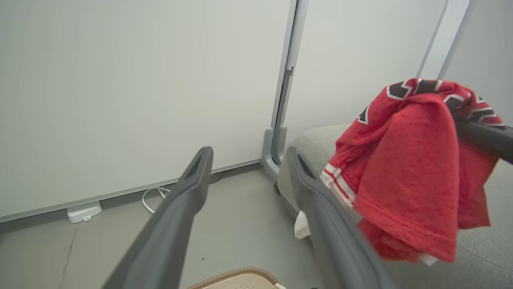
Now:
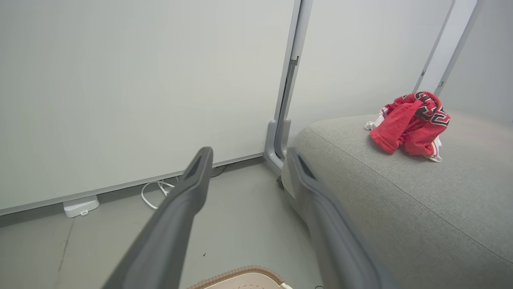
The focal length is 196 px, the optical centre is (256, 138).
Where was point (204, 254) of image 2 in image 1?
[203, 258]
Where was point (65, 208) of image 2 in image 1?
[69, 213]
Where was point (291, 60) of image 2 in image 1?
[287, 70]
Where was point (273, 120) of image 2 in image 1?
[270, 127]
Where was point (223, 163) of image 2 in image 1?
[221, 169]
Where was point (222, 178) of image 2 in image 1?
[220, 184]
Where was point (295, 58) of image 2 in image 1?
[290, 68]
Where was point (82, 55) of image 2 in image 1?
[88, 69]
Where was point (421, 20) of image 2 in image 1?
[412, 29]
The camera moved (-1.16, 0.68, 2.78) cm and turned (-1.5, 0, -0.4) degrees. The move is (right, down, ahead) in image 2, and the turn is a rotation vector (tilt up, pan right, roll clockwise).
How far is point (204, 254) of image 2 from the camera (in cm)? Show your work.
Same point in image 1: (203, 258)
Lens distortion: small
Without the rotation = (203, 258) rotated by (1.5, 0, 0.4) degrees = (203, 251)
Disparity in y = 251 − 254 = -3 px, too small to triangulate
Depth ≈ 54.2 cm
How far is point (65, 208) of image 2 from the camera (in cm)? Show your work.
Same point in image 1: (69, 213)
Lens distortion: too large to triangulate
Depth ≈ 58.0 cm
